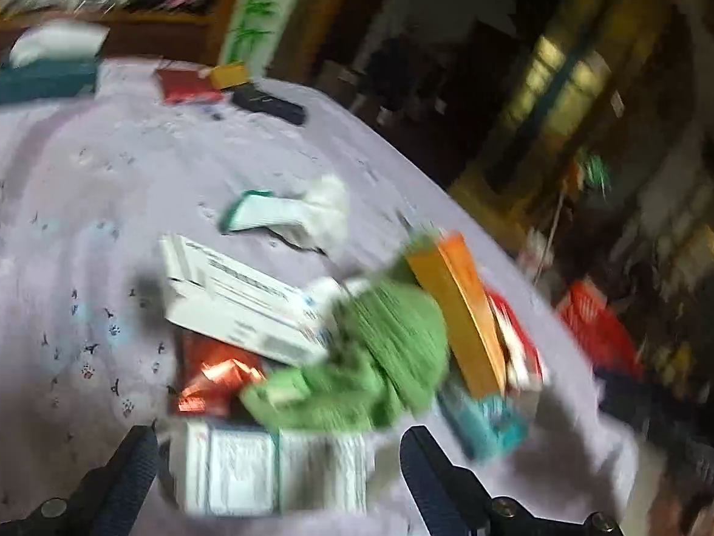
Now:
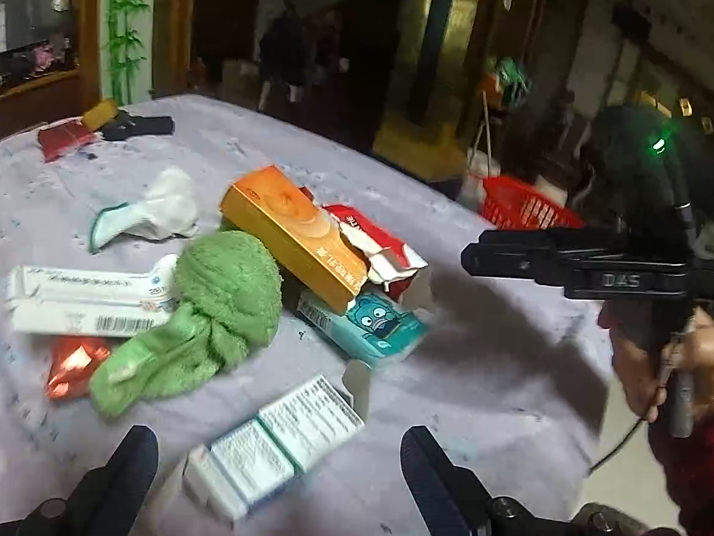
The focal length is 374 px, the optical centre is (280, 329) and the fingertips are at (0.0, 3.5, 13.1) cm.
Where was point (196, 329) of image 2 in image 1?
[374, 383]
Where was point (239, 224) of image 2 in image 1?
[423, 284]
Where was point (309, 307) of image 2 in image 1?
[448, 385]
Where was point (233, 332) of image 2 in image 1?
[400, 395]
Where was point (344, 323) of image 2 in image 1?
[475, 410]
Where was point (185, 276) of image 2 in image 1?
[373, 325]
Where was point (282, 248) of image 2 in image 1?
[458, 326]
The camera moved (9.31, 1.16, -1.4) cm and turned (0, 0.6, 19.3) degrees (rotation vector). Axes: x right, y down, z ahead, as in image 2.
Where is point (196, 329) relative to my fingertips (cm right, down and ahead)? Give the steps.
In image 1: (374, 383)
Lens distortion: small
Corrected for the turn = (374, 383) rotated by (0, -0.6, -19.3) degrees = (382, 349)
Disparity in x = 382 - 196 = 186 px
Pixels from centre = 382 - 280 = 102 px
Depth = (focal length * move right - pixels from centre * move ahead) / disparity = (374 * 9.31 - 102 * (-1.4)) / 186 = (3481.94 - (-142.8)) / 186 = 3624.74 / 186 = 19.5 cm
Right of the camera = (x - centre x) * depth / focal length = (196 - 280) * 19.5 / 374 = -4.4 cm
Down from the camera = (y - centre y) * depth / focal length = (329 - 329) * 19.5 / 374 = 0.0 cm
Offset = (right, down, depth) - fingertips = (-4.4, 0.0, 19.5) - (0.0, 3.5, 13.1) = (-4.4, -3.5, 6.4) cm
Is that point where the fingertips would close? no
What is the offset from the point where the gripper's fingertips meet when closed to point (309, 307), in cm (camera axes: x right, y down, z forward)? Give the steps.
In image 1: (448, 385)
Lens distortion: too large to triangulate
Estimated depth ≈ 24.3 cm
Right of the camera = (x - centre x) * depth / focal length = (309 - 280) * 24.3 / 374 = 1.9 cm
Down from the camera = (y - centre y) * depth / focal length = (307 - 329) * 24.3 / 374 = -1.4 cm
Offset = (right, down, depth) - fingertips = (1.9, -1.4, 24.3) - (0.0, 3.5, 13.1) = (1.9, -4.9, 11.2) cm
Is that point where the fingertips would close? no
